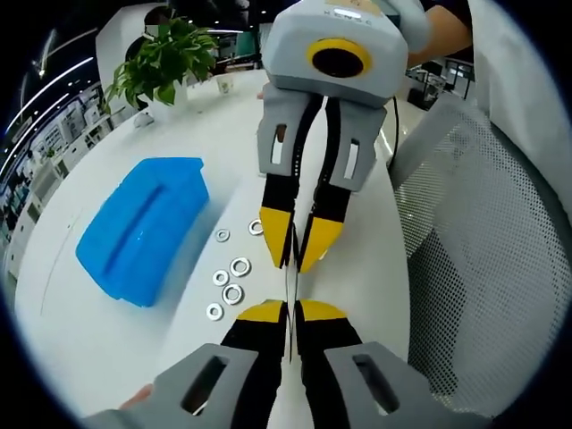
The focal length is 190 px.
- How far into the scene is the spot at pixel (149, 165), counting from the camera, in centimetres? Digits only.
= 20.6
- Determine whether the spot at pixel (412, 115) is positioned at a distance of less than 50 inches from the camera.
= no
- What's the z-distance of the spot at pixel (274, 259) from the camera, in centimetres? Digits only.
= 13.2
